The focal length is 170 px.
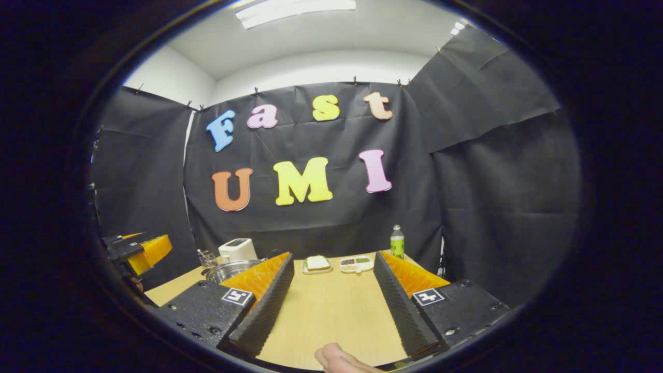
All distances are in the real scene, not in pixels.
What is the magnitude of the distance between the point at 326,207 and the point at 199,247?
1.04 meters

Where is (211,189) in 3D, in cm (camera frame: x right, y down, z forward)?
(-88.2, -0.5, 97.1)

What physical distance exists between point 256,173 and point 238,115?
0.63 metres

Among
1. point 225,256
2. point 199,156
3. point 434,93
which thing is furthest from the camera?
point 199,156

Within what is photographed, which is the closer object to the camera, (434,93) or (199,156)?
(434,93)

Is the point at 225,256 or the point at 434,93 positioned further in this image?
the point at 434,93

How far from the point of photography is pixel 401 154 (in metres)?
1.06

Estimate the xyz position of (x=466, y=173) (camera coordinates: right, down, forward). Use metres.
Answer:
(0.748, -0.106, 0.706)

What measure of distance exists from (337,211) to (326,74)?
4.862 feet

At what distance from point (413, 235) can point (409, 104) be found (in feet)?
3.76

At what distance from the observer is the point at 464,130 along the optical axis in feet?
2.15

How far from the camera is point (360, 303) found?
1.370 ft

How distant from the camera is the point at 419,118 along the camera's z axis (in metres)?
1.07

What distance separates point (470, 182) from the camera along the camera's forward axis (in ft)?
2.25

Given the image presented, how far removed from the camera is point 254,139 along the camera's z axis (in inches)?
40.73

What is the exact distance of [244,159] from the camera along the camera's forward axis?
3.335 feet

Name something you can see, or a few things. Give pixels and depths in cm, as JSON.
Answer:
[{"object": "pot", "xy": [230, 269], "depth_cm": 49.8}]

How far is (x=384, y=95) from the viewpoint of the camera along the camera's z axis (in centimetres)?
113.1
